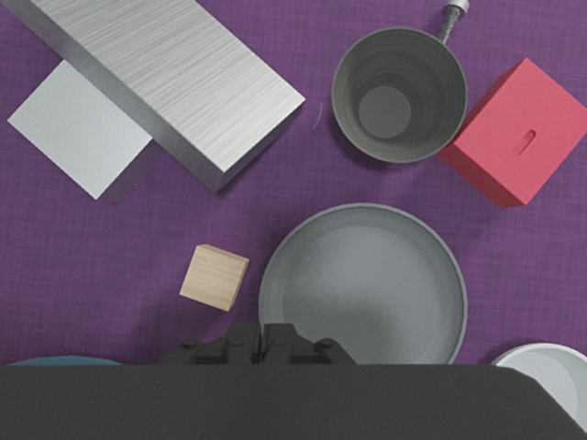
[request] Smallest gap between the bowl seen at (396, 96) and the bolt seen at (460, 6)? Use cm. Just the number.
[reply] 2.3
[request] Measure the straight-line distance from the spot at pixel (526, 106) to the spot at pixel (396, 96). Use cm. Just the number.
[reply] 8.1
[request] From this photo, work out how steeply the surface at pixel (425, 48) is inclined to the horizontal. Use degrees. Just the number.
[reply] 64
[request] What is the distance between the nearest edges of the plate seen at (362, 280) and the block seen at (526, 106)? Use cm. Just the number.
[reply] 4.5
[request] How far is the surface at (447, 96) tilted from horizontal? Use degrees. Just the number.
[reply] 62
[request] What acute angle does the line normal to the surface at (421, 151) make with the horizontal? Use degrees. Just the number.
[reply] 26
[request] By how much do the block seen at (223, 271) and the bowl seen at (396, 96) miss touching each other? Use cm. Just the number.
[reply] 9.7
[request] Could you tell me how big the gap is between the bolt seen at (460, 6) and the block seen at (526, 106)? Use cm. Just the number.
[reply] 4.1
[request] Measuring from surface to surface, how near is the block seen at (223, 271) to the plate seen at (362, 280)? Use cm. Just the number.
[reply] 1.3
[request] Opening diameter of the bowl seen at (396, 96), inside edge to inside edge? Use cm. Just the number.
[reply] 7.9
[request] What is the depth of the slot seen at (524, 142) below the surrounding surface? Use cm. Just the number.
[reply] 0.3
